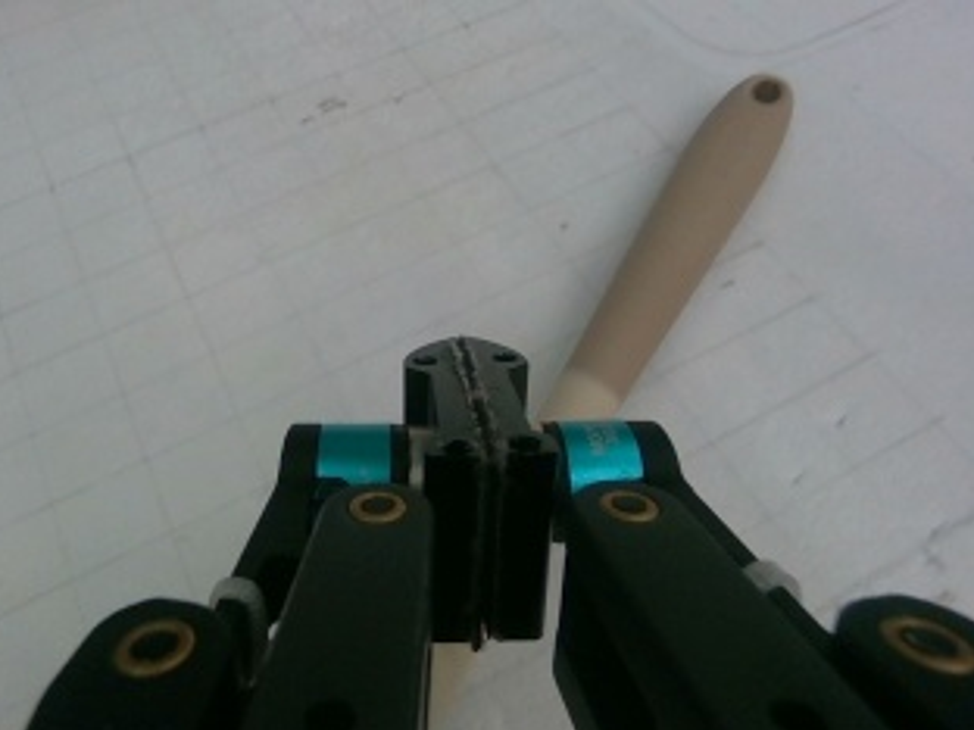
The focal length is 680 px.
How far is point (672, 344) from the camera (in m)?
0.17
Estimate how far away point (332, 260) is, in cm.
18.5
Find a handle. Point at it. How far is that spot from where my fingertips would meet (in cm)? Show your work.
Where the fingertips would meet: pixel (443, 413), depth ≈ 11.2 cm
Handle: pixel (719, 176), depth ≈ 18.0 cm
Ahead = object depth - fingertip depth = 18.0 - 11.2 = 6.8 cm
Right of the fingertips ≈ 7.9 cm
Down from the fingertips ≈ -5.9 cm
Distance = √(ahead² + right² + down²) = √(6.8² + 7.9² + (-5.9)²) = 12.0 cm
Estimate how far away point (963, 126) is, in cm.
19.4
